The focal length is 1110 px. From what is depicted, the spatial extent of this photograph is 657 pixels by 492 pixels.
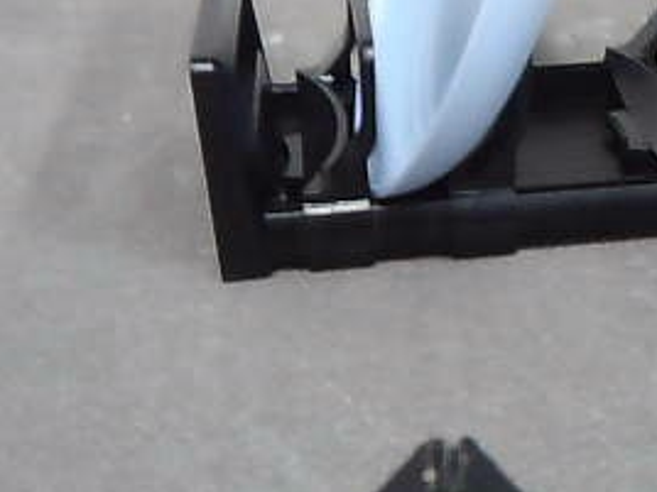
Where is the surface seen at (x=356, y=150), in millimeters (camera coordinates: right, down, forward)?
(10, -33, 389)

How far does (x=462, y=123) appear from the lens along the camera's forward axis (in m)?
0.329

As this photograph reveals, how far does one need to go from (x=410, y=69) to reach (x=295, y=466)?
0.558 feet

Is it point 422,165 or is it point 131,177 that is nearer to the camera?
point 422,165

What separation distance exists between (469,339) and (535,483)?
64 millimetres

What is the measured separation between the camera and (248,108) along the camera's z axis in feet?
1.192

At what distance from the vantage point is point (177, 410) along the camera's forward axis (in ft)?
1.073

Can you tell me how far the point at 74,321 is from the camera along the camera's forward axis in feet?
1.205

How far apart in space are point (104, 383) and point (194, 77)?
9.5cm

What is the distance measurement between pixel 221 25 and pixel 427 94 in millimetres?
72

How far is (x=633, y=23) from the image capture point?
546mm

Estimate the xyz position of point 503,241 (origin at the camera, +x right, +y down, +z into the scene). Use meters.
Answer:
(0.060, -0.002, 0.379)

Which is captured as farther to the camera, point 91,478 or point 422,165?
point 422,165

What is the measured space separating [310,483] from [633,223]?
15.6 cm

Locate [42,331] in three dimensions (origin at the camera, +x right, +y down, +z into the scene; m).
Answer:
(-0.089, 0.027, 0.363)

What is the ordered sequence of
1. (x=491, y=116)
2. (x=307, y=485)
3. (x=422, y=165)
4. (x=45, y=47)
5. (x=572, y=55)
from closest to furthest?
(x=307, y=485) < (x=491, y=116) < (x=422, y=165) < (x=572, y=55) < (x=45, y=47)

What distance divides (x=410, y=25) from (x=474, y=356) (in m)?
0.157

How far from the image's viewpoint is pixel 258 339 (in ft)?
1.155

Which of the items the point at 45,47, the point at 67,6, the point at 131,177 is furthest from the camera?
the point at 67,6

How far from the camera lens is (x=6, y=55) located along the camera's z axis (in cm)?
55.5

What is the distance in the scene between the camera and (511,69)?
12.29 inches

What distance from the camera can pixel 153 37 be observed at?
1.845 feet

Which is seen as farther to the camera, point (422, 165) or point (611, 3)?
point (611, 3)
